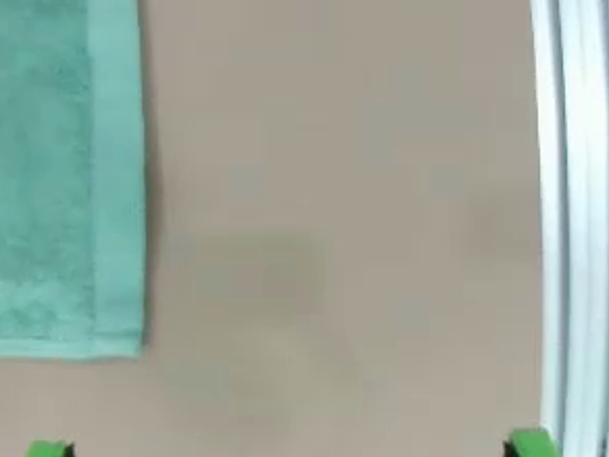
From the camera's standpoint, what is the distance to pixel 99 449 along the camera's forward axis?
0.287 metres

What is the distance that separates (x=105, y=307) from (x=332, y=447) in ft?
0.335

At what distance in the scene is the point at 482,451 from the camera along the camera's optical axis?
0.936ft

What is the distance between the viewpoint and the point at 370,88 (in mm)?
256

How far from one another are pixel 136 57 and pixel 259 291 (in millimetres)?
94

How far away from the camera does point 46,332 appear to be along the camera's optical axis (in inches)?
10.84

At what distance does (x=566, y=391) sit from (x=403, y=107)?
25.1cm

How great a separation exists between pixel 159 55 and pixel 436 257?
121 mm

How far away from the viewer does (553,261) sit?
0.409 meters

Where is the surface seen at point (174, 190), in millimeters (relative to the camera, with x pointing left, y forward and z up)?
(46, 264, 13)

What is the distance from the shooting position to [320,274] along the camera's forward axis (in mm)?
270

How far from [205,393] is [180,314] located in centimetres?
3.3

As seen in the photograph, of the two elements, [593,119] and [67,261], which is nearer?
[67,261]

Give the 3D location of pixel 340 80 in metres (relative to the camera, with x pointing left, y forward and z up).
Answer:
(-0.013, 0.255, 0.051)

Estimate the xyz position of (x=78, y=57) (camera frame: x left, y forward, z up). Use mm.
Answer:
(79, 253, 60)

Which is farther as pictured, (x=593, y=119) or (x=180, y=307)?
(x=593, y=119)

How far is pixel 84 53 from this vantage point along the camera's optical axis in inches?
9.97

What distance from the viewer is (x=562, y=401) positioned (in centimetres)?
42.8

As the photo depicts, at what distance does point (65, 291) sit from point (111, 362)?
0.106 ft

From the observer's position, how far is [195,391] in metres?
0.280
